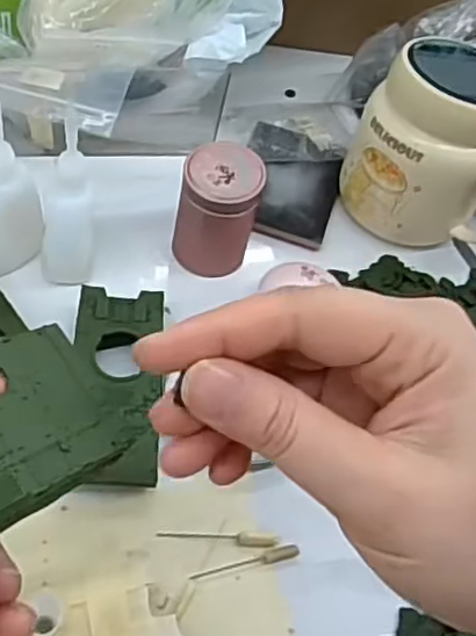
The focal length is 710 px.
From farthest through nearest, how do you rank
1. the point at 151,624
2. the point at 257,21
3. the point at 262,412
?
the point at 257,21, the point at 151,624, the point at 262,412

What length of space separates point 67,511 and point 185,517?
0.05 metres

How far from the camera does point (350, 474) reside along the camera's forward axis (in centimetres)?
18.2

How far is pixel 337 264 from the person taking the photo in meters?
0.45

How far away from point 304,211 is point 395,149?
73 mm

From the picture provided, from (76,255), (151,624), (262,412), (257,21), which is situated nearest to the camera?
(262,412)

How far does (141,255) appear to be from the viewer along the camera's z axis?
1.394 ft

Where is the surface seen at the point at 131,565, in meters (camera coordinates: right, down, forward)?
(-0.043, 0.097, 0.289)

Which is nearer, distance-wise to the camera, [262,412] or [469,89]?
[262,412]

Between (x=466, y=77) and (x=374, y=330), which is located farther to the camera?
(x=466, y=77)

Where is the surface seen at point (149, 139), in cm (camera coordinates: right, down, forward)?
(-6.1, -12.3, 47.8)

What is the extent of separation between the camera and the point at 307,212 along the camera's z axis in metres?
0.46

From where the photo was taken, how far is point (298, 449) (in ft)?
0.61

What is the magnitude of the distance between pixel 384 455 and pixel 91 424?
8.0 cm

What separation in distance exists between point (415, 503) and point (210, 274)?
0.866 feet

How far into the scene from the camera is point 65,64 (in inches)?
15.49

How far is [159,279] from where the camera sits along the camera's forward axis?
1.384 feet

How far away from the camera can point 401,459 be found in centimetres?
18.5

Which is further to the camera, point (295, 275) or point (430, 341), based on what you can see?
point (295, 275)

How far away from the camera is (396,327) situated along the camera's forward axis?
190 millimetres

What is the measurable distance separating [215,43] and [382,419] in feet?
0.97

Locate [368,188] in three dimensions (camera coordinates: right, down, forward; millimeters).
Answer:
(79, -80, 438)

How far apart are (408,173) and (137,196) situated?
0.546 feet
